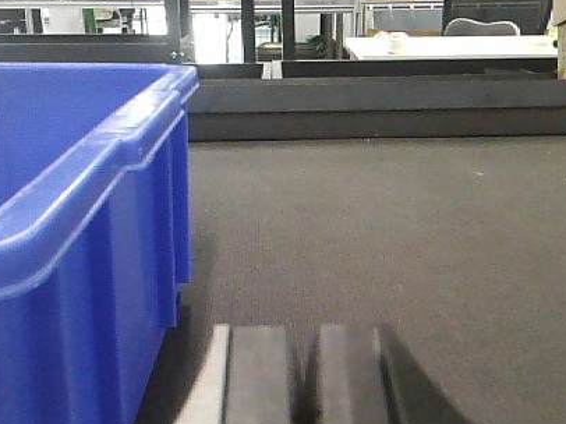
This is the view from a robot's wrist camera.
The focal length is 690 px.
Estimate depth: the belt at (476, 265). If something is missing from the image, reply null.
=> It's roughly 56.9 cm from the lens.
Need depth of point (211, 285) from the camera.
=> Depth: 55.2 cm.
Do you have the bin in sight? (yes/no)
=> Yes.
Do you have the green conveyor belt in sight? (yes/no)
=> No.
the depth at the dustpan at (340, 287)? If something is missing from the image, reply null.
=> null
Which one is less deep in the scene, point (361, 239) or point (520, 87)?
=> It looks like point (361, 239) is nearer.
